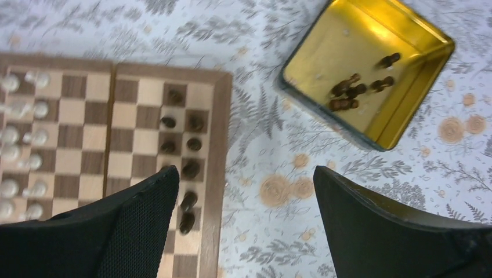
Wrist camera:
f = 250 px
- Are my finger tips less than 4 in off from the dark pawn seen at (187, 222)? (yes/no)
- No
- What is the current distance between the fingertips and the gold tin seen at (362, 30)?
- 12.7 in
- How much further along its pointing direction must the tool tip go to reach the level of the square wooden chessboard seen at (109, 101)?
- 6.1 in
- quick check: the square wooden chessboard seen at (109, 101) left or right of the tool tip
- Left
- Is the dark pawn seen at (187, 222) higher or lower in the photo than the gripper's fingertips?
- Lower
